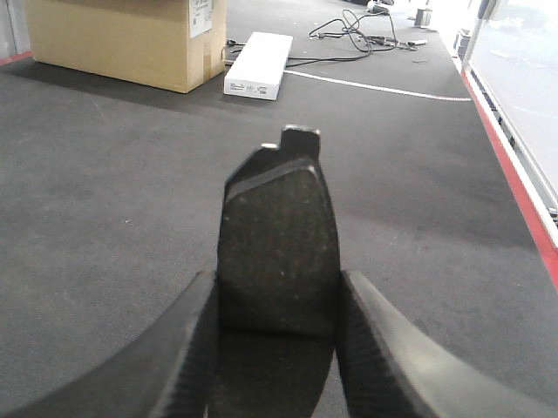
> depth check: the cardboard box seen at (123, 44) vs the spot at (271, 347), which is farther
I think the cardboard box seen at (123, 44).
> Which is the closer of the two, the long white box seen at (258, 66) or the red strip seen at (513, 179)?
The red strip sits closer.
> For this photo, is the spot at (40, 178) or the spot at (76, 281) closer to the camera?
The spot at (76, 281) is closest.
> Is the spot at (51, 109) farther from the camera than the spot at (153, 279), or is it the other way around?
Farther: the spot at (51, 109)
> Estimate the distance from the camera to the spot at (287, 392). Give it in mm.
Roughly 124 millimetres from the viewpoint.
